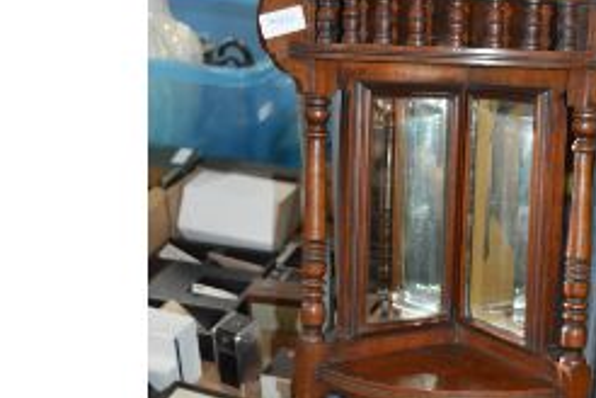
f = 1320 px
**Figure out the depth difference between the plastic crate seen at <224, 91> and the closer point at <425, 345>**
Approximately 24.3 inches.

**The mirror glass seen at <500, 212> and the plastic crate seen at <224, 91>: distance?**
The distance is about 28.8 inches.

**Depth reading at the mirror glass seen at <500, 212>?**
Roughly 42.0 inches from the viewpoint.

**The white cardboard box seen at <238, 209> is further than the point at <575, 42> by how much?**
I'd say 20.5 inches.

